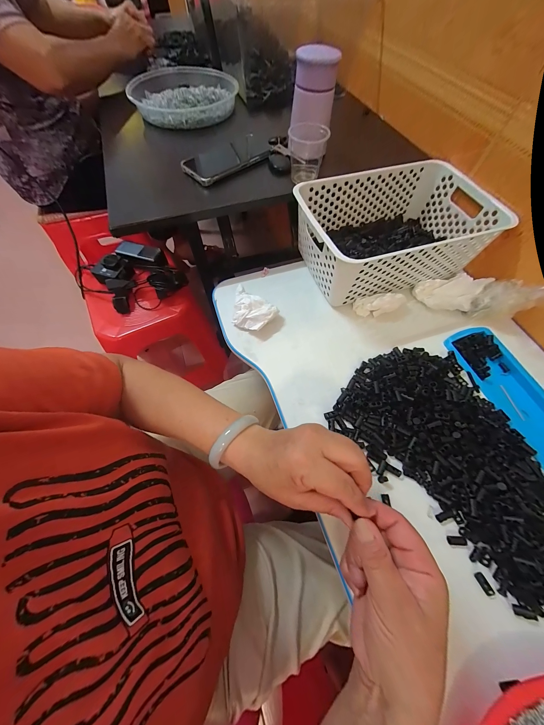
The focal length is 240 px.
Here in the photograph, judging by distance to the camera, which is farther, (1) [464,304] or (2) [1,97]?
(2) [1,97]

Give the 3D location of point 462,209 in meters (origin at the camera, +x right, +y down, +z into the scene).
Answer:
(0.358, -0.288, 0.456)

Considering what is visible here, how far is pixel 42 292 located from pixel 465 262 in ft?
8.312

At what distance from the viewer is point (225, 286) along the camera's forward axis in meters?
0.458

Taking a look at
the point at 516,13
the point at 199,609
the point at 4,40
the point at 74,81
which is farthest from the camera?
the point at 74,81

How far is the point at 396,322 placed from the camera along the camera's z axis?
41.8cm

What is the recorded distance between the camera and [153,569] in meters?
0.217

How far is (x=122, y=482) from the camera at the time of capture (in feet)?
0.758

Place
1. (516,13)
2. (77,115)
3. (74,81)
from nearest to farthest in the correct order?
(516,13) → (74,81) → (77,115)

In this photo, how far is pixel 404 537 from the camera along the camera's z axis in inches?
7.72

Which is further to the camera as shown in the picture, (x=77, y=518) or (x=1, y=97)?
(x=1, y=97)

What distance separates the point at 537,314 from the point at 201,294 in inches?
47.90

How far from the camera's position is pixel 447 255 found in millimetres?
386

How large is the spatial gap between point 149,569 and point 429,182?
72.8 centimetres

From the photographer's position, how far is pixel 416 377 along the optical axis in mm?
354

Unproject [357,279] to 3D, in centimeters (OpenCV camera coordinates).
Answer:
(13.0, -12.6, 37.0)

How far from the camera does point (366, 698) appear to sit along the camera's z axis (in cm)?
17.0

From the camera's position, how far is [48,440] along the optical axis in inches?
7.59

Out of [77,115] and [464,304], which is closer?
[464,304]

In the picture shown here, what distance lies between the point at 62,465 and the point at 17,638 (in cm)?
9.8

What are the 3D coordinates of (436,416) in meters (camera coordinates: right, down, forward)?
(0.221, 0.073, 0.324)

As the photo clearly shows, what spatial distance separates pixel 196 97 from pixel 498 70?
1.718ft

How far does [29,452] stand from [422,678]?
0.305 m
